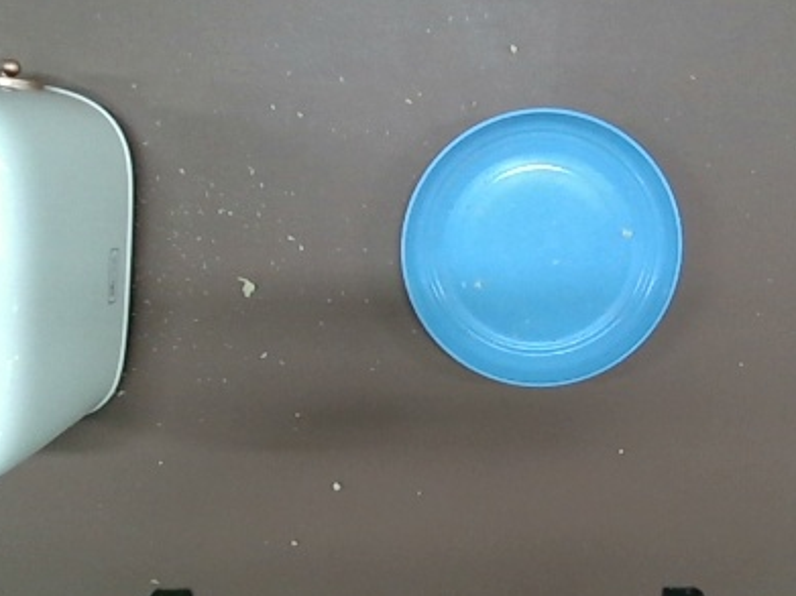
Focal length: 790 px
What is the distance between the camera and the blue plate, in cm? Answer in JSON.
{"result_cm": 57.1}
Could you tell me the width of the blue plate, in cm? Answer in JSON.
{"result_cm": 19.8}
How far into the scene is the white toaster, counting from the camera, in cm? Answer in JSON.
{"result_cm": 40.2}
